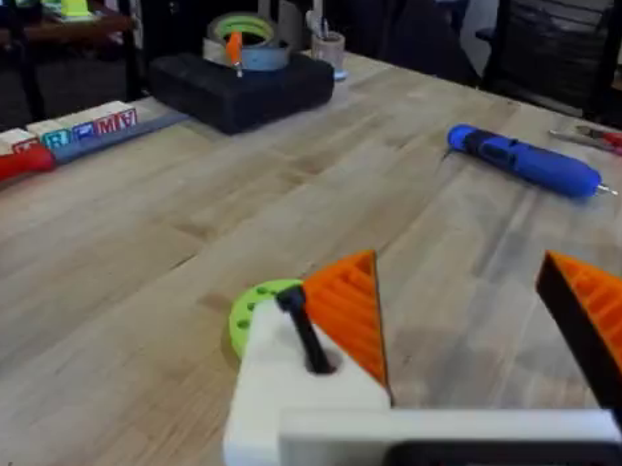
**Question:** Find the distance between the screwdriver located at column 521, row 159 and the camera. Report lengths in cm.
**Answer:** 61.7

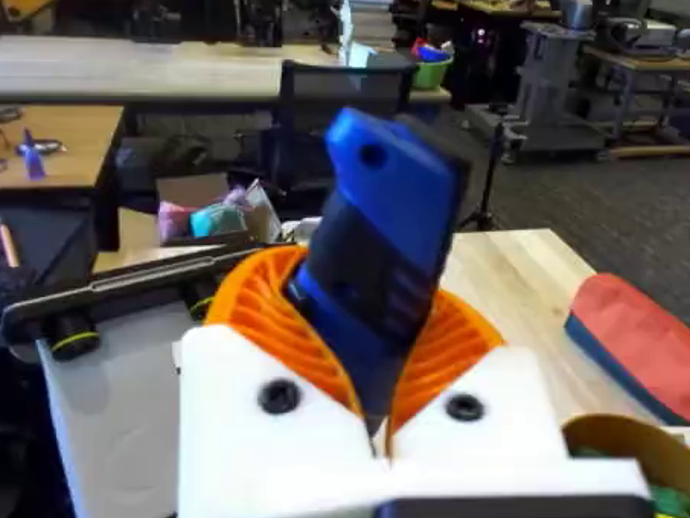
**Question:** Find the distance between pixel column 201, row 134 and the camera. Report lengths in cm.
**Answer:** 284.3

